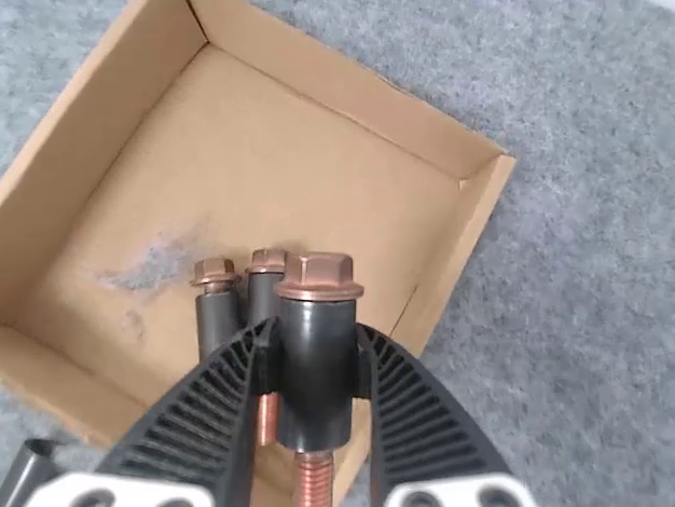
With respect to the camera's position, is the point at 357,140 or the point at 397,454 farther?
the point at 357,140

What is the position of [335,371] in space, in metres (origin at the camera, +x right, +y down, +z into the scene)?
(0.000, 0.028, 0.114)

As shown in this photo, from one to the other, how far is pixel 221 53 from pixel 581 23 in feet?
0.571

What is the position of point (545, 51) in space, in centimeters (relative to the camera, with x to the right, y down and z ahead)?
(9.9, -9.7, 23.2)

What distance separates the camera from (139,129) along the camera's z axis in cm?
22.3

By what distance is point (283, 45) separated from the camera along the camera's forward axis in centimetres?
20.1

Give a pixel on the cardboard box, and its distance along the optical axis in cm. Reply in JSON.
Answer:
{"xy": [353, 78], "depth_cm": 19.5}

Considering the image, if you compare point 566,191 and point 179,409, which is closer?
point 179,409

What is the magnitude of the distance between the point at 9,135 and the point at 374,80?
0.170m

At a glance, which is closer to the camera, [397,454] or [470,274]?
[397,454]

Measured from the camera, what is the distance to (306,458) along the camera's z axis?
117 mm

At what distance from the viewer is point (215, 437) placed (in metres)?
0.086

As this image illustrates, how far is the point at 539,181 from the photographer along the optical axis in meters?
0.219

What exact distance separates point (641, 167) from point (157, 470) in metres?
0.232

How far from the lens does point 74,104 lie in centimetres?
18.8

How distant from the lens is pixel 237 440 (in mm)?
87

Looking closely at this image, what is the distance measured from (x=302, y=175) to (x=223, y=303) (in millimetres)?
68

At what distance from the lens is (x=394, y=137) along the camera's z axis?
218 millimetres
